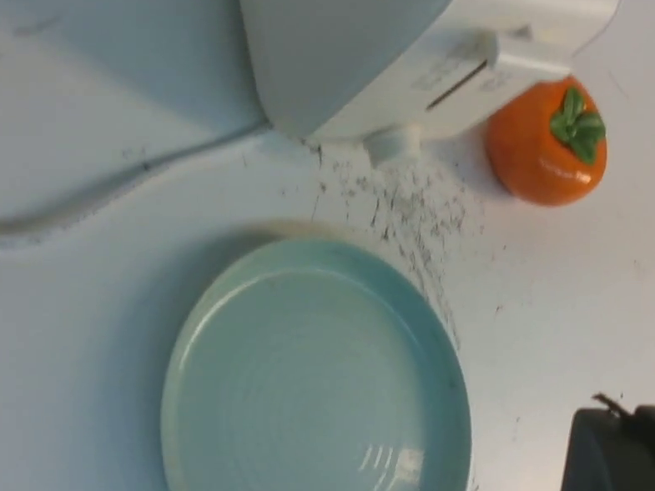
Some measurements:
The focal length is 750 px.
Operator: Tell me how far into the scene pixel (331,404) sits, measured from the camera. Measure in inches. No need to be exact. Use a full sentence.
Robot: The camera sees pixel (331,404) at a depth of 16 inches.
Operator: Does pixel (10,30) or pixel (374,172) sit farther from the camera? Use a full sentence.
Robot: Between pixel (374,172) and pixel (10,30), the one that lies farther from the camera is pixel (374,172).
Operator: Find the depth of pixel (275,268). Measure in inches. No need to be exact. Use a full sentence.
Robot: The camera is separated from pixel (275,268) by 16 inches.
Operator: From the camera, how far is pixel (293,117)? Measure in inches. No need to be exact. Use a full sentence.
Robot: Pixel (293,117) is at a depth of 16 inches.
